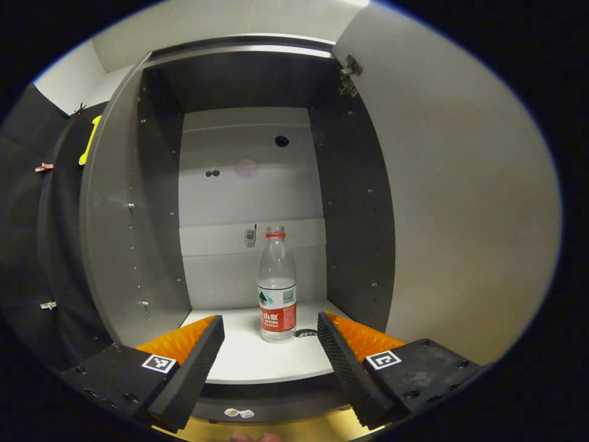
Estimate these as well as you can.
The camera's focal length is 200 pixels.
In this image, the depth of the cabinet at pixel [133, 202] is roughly 21.3 centimeters.
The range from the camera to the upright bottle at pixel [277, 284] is 28.2 centimeters.
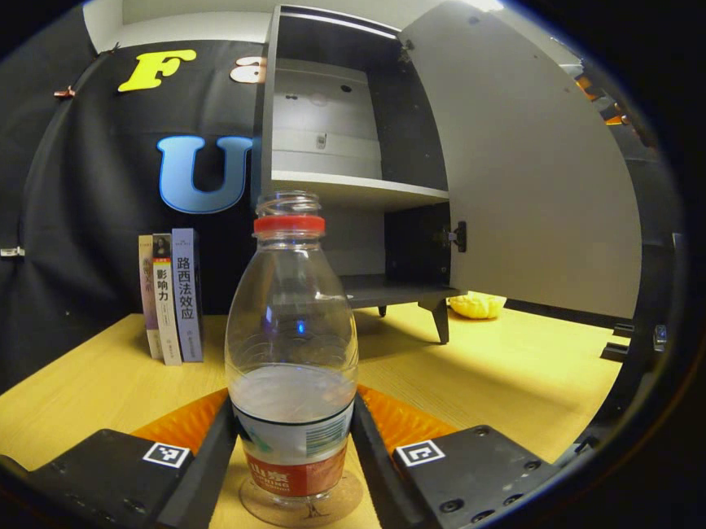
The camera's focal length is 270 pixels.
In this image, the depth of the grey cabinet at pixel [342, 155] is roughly 68.1 centimeters.
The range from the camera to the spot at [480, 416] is 25.5 centimeters.
